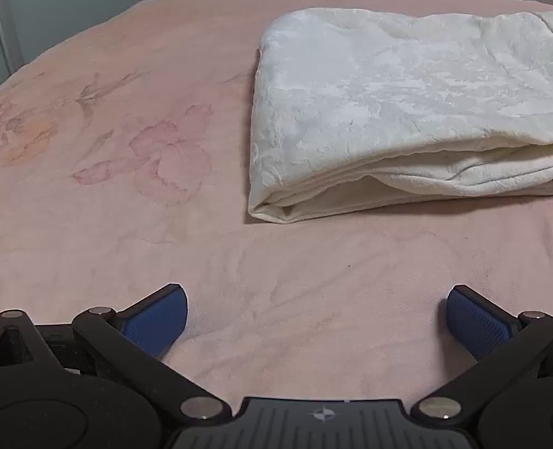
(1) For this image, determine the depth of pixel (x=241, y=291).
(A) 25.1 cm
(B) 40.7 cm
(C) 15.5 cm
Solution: C
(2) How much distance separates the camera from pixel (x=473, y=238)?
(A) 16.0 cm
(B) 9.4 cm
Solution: A
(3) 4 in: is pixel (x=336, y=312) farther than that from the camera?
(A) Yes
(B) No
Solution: A
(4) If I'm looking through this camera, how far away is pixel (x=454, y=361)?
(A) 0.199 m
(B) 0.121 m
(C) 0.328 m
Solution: B
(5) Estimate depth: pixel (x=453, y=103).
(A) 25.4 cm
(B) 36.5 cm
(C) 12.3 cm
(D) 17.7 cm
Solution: D
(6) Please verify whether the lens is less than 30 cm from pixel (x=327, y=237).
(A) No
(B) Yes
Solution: B
